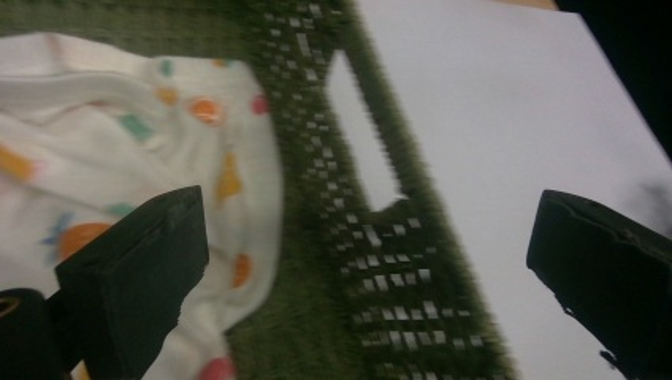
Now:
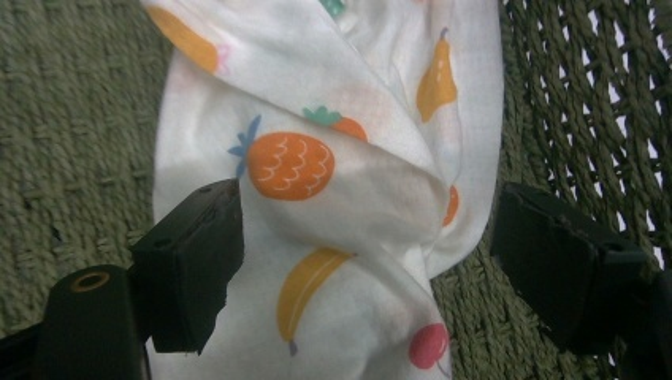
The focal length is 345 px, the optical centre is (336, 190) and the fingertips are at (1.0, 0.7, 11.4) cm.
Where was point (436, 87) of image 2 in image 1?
[224, 184]
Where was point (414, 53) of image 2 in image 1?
[211, 160]
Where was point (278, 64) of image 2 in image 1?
[88, 173]
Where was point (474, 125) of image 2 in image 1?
[258, 210]
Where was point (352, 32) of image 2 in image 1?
[158, 148]
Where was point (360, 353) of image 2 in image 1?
out of view
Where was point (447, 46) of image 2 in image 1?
[233, 156]
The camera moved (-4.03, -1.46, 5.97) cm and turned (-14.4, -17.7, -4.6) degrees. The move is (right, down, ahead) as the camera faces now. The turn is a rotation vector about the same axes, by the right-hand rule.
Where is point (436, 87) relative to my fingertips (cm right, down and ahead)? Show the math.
Match in image 1: (224, 184)
Lens distortion: small
Without the rotation = (224, 184) rotated by (14.4, 17.7, 4.6) degrees = (337, 92)
Parallax in x = 337 - 436 = -99 px
Pixels from centre = 337 - 336 = 1 px
Depth = (focal length * move right - pixels from centre * move ahead) / parallax = (345 * (-4.03) - 1 * 5.97) / (-99) = (-1390.35 - 5.97) / (-99) = -1396.32 / (-99) = 14.1 cm
Right of the camera = (x - centre x) * depth / focal length = (436 - 336) * 14.1 / 345 = 4.1 cm
Down from the camera = (y - centre y) * depth / focal length = (87 - 190) * 14.1 / 345 = -4.2 cm
From the fingertips = (right, down, depth) - fingertips = (4.1, -4.2, 14.1) - (1.0, 0.7, 11.4) = (3.1, -4.9, 2.7) cm
Between the fingers? no
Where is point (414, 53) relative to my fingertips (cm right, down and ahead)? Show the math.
Match in image 1: (211, 160)
Lens distortion: small
Without the rotation = (211, 160) rotated by (14.4, 17.7, 4.6) degrees = (326, 67)
Parallax in x = 326 - 414 = -88 px
Pixels from centre = 326 - 336 = -10 px
Depth = (focal length * move right - pixels from centre * move ahead) / parallax = (345 * (-4.03) - (-10) * 5.97) / (-88) = (-1390.35 - (-59.7)) / (-88) = -1330.65 / (-88) = 15.1 cm
Right of the camera = (x - centre x) * depth / focal length = (414 - 336) * 15.1 / 345 = 3.4 cm
Down from the camera = (y - centre y) * depth / focal length = (53 - 190) * 15.1 / 345 = -6.0 cm
From the fingertips = (right, down, depth) - fingertips = (3.4, -6.0, 15.1) - (1.0, 0.7, 11.4) = (2.4, -6.7, 3.7) cm
Between the fingers? no
